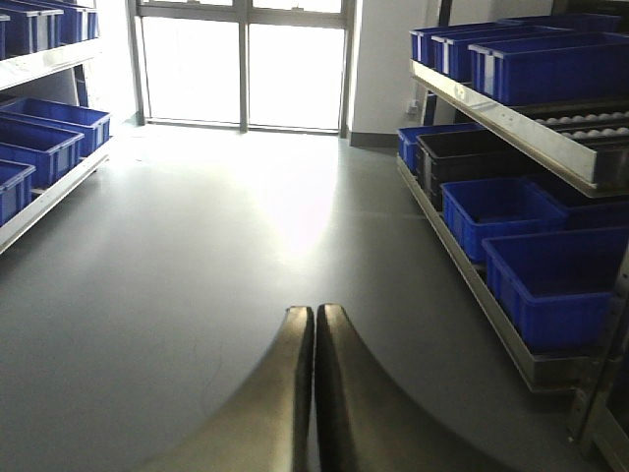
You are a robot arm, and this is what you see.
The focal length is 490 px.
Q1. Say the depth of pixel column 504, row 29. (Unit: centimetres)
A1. Approx. 207.6 cm.

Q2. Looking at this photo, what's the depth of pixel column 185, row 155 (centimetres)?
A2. Approx. 340.2 cm.

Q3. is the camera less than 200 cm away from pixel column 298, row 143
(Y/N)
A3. N.

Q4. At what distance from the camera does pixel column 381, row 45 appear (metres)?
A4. Approx. 3.427 m.

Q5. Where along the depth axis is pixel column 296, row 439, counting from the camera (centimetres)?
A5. Approx. 6.7 cm.

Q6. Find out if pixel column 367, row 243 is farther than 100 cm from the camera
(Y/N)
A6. Y.

